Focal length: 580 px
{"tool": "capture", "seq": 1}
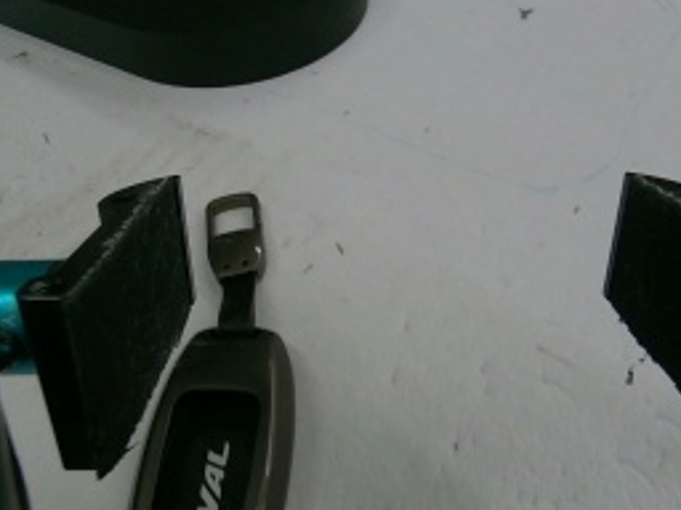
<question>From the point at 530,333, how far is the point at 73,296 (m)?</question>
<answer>about 0.150 m</answer>
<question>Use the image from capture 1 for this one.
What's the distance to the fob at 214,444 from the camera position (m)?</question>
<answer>about 0.163 m</answer>
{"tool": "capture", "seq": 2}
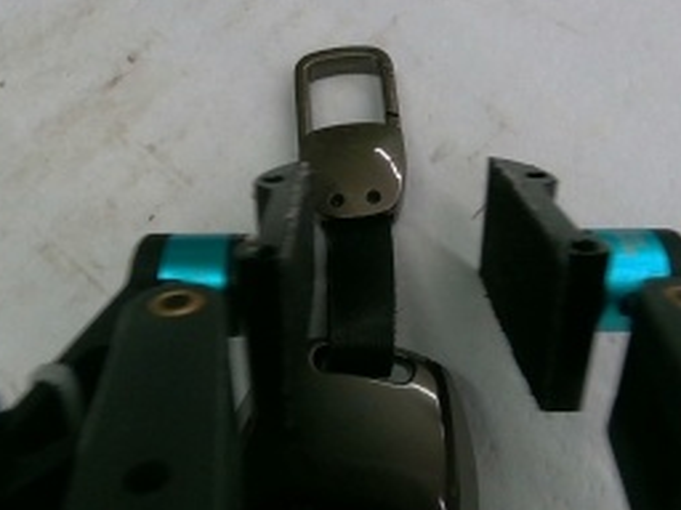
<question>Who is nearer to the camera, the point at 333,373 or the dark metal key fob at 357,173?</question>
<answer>the point at 333,373</answer>
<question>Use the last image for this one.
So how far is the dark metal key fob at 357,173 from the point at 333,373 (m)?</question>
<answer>about 0.038 m</answer>
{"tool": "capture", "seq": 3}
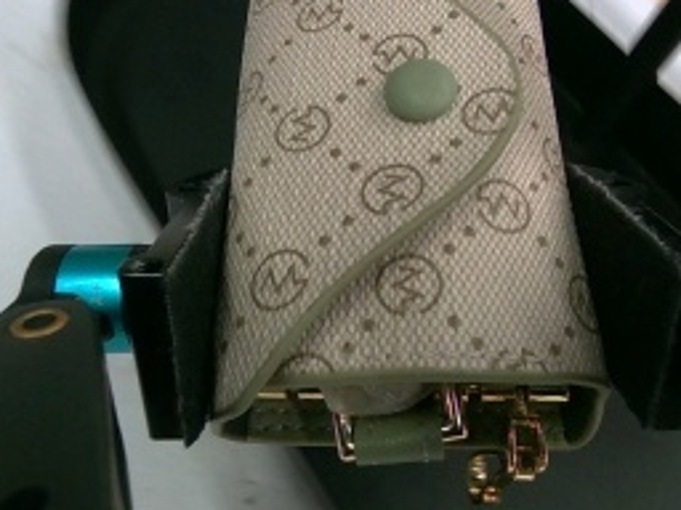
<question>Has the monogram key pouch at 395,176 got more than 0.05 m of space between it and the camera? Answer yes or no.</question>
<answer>yes</answer>
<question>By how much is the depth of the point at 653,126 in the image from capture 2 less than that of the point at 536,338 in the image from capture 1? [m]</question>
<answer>0.067 m</answer>
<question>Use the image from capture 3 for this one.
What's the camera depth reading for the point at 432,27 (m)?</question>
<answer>about 0.102 m</answer>
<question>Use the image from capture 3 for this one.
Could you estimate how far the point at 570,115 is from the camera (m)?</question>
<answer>about 0.199 m</answer>
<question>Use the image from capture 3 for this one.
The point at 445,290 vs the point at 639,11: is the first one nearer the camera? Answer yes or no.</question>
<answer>yes</answer>
